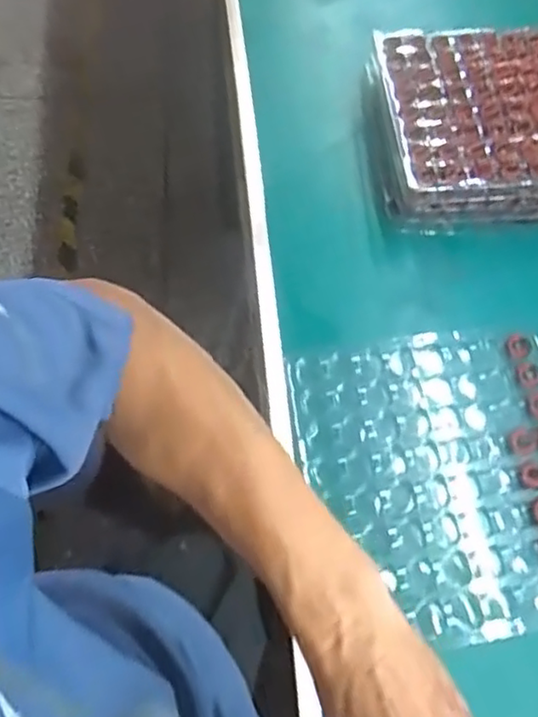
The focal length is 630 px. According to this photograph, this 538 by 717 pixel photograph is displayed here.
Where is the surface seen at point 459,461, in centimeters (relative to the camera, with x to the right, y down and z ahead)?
(19.0, 9.9, 63.7)

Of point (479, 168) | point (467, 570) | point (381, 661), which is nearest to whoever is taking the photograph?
point (381, 661)

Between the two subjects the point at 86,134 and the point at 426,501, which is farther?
the point at 86,134

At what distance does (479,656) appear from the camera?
1.866 feet

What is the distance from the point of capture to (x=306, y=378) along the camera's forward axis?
0.663m

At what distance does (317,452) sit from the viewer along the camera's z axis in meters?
0.632

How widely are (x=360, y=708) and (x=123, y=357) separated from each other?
0.659ft

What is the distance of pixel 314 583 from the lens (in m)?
0.334

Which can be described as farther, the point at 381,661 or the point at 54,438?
the point at 381,661

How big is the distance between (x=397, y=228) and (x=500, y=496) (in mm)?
328

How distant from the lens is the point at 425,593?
0.592 meters

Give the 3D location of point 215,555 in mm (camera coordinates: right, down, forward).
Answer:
(-45, 170, 604)

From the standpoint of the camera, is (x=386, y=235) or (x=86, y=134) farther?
(x=86, y=134)

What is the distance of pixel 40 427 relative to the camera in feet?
0.946

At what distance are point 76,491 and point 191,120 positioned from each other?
3.591 feet

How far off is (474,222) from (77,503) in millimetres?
700

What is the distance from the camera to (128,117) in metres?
1.670

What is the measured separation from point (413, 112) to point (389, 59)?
0.362 feet

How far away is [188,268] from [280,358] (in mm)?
917

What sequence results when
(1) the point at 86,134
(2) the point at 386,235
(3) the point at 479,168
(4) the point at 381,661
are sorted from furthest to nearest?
1. (1) the point at 86,134
2. (2) the point at 386,235
3. (3) the point at 479,168
4. (4) the point at 381,661

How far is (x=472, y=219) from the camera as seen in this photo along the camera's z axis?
2.424 ft

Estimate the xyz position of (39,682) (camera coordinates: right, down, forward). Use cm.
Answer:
(-9.9, 13.8, 31.3)

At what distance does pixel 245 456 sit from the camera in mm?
346
